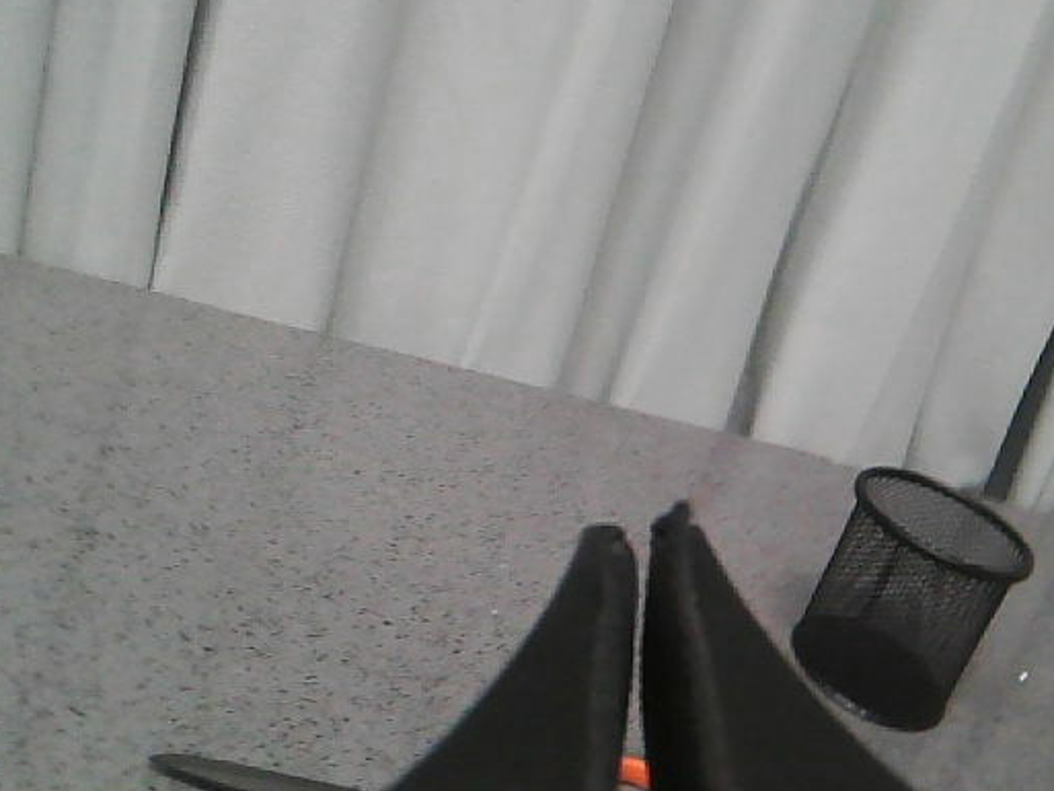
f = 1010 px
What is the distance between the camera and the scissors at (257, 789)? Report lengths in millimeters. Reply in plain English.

Maybe 329 millimeters.

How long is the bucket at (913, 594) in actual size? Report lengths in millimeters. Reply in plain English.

That's around 120 millimeters.

